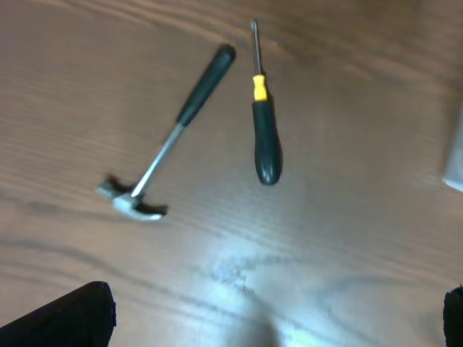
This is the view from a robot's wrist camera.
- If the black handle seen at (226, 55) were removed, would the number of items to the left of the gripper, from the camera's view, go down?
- Yes.
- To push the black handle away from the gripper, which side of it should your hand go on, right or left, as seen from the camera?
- Right.
